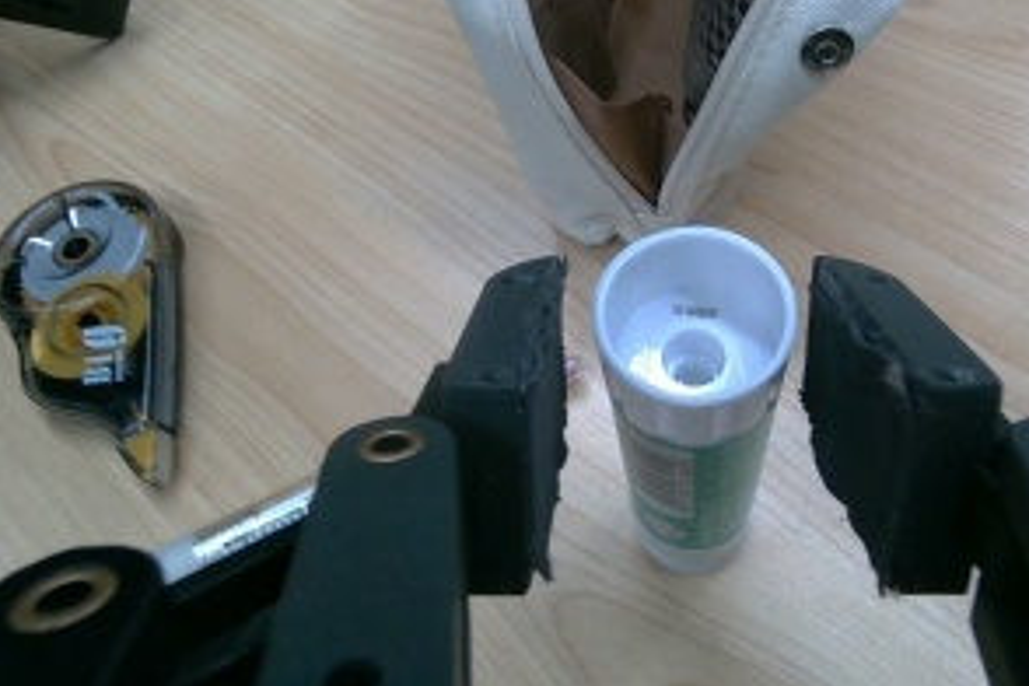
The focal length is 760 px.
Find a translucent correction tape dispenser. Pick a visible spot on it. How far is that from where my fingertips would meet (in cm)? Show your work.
Where the fingertips would meet: pixel (685, 316), depth ≈ 11.2 cm
Translucent correction tape dispenser: pixel (82, 313), depth ≈ 20.2 cm
Ahead = object depth - fingertip depth = 20.2 - 11.2 = 9.0 cm
Right of the fingertips ≈ -15.4 cm
Down from the fingertips ≈ 0.4 cm
Total distance = √(ahead² + right² + down²) = √(9.0² + (-15.4)² + 0.4²) = 17.8 cm
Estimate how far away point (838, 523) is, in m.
0.171
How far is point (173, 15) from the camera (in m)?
0.292
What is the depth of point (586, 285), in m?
0.210
